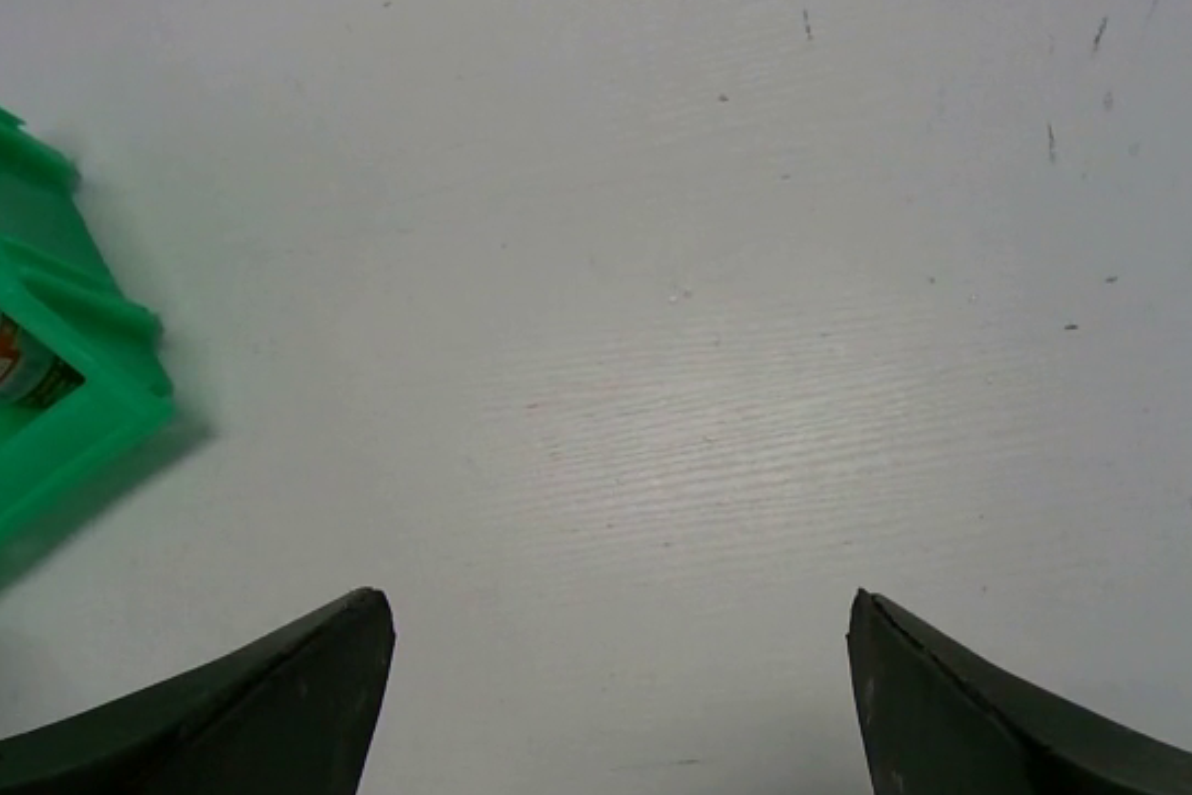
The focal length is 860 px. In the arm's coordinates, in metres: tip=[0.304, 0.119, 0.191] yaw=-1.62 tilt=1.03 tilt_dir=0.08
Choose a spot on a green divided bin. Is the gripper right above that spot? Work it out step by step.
Green divided bin: pixel (18, 460)
Where the gripper would land: (738, 621)
Gap right in the image ≈ -0.279 m
Gap up in the image ≈ 0.060 m
Image right, in the arm's axes = (cos(yaw), sin(yaw)) = (cos(-1.62), sin(-1.62)) = (-0.049, -0.999)
Image up, in the arm's axes = (-sin(yaw), cos(yaw)) = (0.999, -0.049)
Move = gap right · image right + gap up · image up = -0.279 · (-0.049, -0.999) + 0.060 · (0.999, -0.049) = (0.074, 0.276) m
New position = tip + move = (0.304, 0.119) + (0.074, 0.276) = (0.378, 0.395) m
Length of the move = √(0.074² + 0.276²) = 0.286 m
Lined up (within 0.02 m)? 0.286 ≥ 0.02, so no
